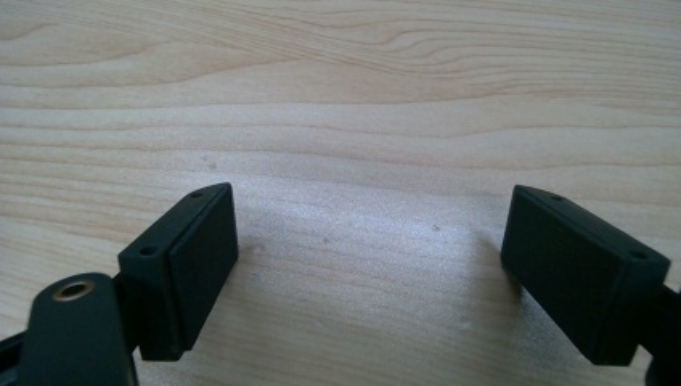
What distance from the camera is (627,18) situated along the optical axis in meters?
0.15

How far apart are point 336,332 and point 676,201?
4.50 inches

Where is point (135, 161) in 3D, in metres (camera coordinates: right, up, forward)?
(-0.068, 0.010, 0.116)

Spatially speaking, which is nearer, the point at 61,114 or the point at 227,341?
the point at 227,341

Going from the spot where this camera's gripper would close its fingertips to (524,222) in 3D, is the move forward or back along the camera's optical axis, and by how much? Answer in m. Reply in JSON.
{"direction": "back", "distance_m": 0.031}

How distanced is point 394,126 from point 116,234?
3.75 inches

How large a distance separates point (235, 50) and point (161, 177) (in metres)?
0.06

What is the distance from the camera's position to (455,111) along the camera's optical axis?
126mm

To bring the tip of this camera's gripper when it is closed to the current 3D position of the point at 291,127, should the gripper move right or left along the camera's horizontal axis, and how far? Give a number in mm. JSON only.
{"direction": "left", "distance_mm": 26}

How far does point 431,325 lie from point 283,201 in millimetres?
56

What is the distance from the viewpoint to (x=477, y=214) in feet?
0.35

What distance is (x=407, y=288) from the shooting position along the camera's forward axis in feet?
0.32

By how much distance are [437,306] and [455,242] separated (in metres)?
0.02

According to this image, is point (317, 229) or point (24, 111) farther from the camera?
point (24, 111)

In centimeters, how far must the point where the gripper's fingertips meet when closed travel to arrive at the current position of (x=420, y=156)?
2.6

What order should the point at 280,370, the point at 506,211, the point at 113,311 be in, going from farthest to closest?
1. the point at 506,211
2. the point at 280,370
3. the point at 113,311

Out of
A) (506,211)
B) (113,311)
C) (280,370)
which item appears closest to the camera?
(113,311)

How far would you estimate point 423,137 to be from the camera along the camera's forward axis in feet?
0.40

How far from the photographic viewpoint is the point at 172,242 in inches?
2.51

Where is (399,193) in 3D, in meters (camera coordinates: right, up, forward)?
(0.019, 0.000, 0.111)

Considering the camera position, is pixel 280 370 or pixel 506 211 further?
pixel 506 211

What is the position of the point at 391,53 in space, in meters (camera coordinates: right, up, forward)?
(0.020, 0.055, 0.139)

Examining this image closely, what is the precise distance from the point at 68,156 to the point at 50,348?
9.3 centimetres

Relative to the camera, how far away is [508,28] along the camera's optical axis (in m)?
0.15

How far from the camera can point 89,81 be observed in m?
0.13

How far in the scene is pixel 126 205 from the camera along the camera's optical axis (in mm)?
109

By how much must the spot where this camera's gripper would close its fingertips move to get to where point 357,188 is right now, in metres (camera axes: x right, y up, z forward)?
(-0.003, 0.008, -0.001)
